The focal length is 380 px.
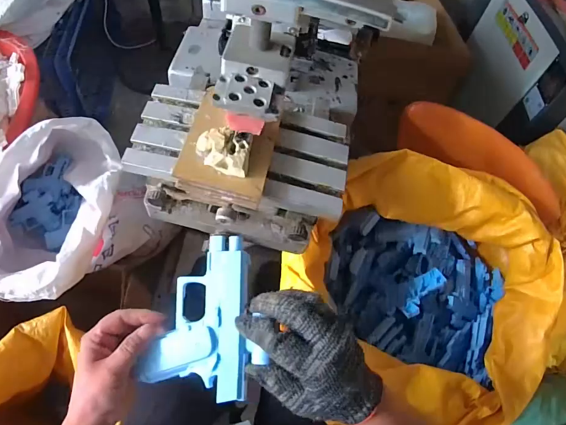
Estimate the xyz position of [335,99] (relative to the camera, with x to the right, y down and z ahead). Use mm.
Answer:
(85, -170, 556)

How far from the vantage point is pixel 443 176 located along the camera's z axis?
1.791 ft

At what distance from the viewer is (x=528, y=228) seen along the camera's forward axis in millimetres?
498

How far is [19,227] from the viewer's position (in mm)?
820

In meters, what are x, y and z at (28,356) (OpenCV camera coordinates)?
(-0.460, 0.266, 0.547)

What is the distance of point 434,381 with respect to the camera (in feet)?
1.638

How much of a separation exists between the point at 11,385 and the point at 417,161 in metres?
0.805

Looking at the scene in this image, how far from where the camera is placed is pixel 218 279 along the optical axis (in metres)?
0.319

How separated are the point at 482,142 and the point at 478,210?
0.144m

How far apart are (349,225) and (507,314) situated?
1.054 ft

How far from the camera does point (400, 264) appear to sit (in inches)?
27.48

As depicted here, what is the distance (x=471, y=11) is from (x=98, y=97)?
1.484 m

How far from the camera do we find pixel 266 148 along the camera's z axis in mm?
394

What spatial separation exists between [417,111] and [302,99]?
235 mm

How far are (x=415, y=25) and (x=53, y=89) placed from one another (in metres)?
1.186

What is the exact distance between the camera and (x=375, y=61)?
48.72 inches

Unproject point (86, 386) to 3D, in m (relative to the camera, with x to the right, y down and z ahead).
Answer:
(-0.164, 0.151, 0.271)

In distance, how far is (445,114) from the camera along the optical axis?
2.063 ft
